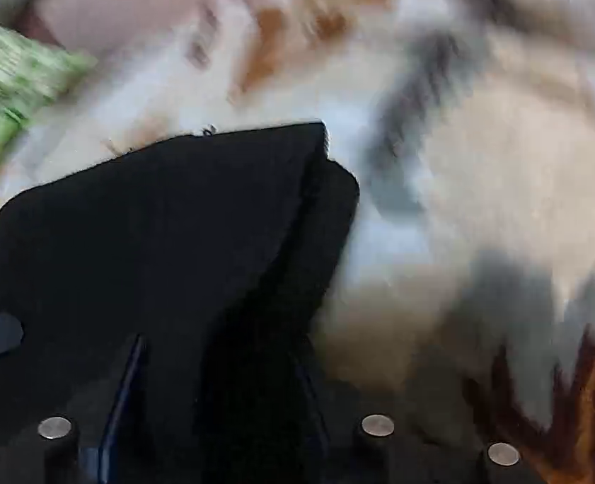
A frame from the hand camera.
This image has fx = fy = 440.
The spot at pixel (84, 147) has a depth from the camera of 13.5 inches.
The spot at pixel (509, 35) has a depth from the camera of 6.2 inches.
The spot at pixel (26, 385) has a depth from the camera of 6.2 inches.
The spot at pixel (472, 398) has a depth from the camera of 4.3 inches.
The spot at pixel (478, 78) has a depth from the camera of 6.6 inches.
